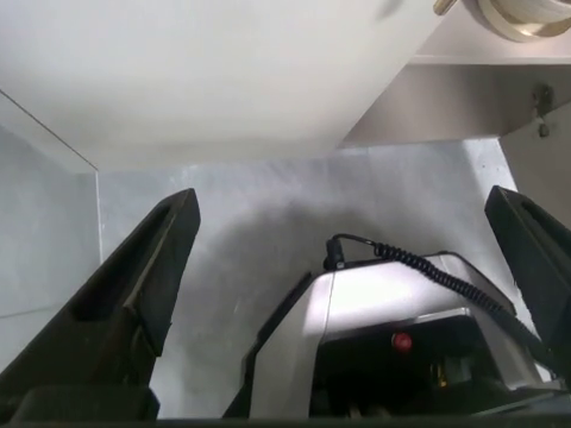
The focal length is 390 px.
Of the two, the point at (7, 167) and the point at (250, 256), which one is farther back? The point at (250, 256).
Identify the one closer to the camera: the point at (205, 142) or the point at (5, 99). The point at (5, 99).
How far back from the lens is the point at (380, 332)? 56.3 cm.
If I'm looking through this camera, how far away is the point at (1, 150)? 44.0 cm.
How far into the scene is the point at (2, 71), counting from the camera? 33.0 cm.
